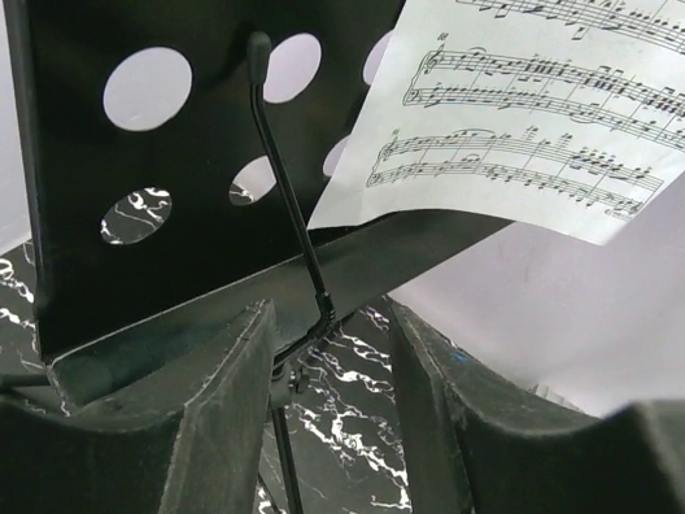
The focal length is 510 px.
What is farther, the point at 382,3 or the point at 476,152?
the point at 476,152

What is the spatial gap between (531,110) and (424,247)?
87 mm

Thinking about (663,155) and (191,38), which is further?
(663,155)

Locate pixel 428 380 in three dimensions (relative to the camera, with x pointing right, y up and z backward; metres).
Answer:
(0.015, -0.021, -0.088)

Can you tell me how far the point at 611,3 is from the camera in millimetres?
186

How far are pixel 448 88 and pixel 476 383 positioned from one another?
0.138m

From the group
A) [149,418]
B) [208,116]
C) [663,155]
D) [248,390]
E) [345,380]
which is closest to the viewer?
[149,418]

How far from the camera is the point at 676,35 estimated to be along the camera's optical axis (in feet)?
0.674

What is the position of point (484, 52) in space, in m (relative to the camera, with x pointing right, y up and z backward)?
(0.052, 0.075, -0.186)

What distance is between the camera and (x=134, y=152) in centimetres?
12.7

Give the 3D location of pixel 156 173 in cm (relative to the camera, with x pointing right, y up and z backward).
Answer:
(-5.1, 2.3, -13.8)

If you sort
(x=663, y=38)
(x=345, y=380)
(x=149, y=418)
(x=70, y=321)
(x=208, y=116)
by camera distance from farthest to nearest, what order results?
(x=345, y=380) → (x=663, y=38) → (x=70, y=321) → (x=208, y=116) → (x=149, y=418)

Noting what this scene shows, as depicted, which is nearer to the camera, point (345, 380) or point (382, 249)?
point (382, 249)

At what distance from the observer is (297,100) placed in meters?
0.156

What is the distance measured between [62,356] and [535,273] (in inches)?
26.57

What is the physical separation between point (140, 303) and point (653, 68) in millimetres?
229

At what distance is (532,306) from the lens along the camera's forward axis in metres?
0.771

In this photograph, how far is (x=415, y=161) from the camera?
22.1cm

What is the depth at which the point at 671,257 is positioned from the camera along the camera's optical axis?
62.6 cm

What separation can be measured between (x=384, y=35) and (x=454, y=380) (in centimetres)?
11.6

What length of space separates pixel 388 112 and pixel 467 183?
7.6 centimetres

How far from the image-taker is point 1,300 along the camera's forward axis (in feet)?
2.079

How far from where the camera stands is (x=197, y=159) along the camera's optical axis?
145mm
